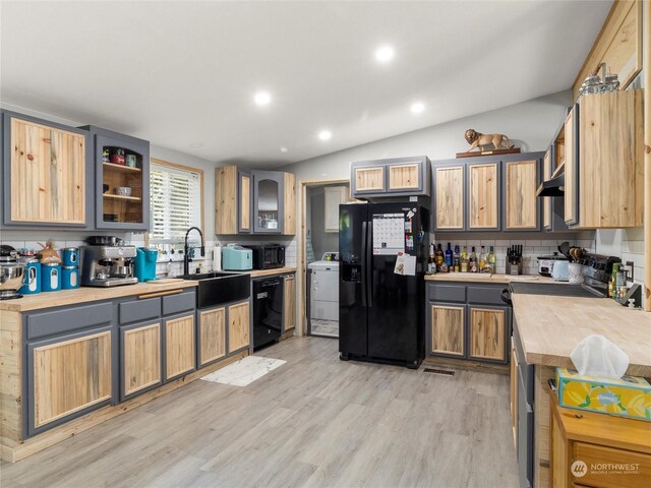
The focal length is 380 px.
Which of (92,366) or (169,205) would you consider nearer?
(92,366)

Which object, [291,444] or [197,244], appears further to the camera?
[197,244]

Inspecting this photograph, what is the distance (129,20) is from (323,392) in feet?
9.32

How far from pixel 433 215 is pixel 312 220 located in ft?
8.28

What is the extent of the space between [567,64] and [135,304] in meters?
3.95

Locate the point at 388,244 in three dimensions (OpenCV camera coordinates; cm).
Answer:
(62, 1, 382)

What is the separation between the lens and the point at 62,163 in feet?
8.79

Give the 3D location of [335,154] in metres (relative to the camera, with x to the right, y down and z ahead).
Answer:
(0.12, -1.15, 4.89)

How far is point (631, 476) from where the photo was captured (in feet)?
3.22

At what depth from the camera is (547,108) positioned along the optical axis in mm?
3912

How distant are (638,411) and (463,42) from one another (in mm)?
2425

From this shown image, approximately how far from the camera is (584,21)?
2.59m

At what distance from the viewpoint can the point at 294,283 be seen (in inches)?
196

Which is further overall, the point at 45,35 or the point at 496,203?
the point at 496,203

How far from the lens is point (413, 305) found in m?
3.75

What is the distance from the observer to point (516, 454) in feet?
7.05

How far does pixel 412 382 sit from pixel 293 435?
135cm

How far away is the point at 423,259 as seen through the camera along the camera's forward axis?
13.0 feet

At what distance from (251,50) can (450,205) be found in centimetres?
257

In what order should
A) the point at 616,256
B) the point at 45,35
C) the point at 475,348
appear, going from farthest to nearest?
the point at 475,348 > the point at 616,256 > the point at 45,35

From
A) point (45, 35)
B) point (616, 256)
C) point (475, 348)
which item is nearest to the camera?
point (45, 35)

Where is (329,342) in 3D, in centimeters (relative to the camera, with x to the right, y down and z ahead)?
(4, 122, 477)

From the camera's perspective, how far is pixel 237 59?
8.19 feet
